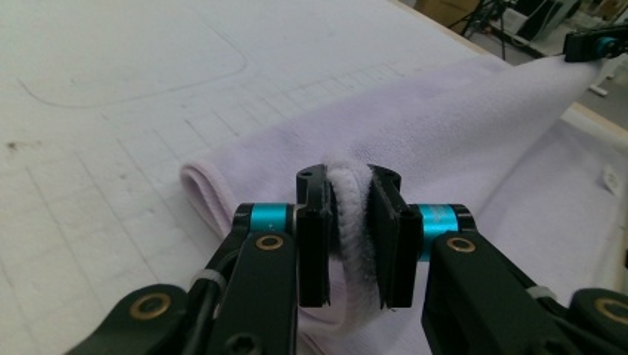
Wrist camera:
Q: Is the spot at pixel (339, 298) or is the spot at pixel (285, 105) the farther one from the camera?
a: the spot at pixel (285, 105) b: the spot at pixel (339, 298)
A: a
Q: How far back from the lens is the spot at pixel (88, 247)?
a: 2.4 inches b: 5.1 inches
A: b
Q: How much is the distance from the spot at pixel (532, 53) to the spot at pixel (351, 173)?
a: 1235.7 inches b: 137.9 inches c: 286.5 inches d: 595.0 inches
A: b
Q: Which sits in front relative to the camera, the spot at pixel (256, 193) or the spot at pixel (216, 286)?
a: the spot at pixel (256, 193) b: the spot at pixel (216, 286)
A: b
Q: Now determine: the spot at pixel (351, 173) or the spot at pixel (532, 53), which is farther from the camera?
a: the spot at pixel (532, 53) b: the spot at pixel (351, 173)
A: a
